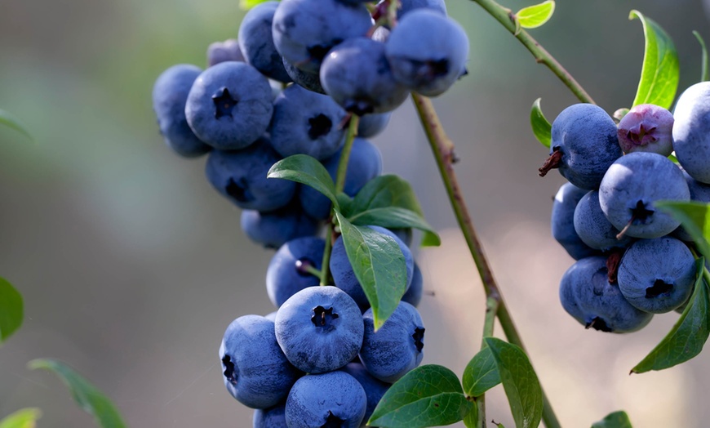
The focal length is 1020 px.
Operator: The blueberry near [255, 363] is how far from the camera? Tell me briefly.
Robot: I'd estimate 180 mm.
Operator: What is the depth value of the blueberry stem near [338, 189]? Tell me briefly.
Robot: The camera is 200 mm from the blueberry stem near [338, 189].
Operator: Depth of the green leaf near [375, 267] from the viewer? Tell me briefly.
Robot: Around 170 mm.
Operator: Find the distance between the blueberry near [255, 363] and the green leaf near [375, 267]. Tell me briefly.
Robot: Somewhere around 29 mm.
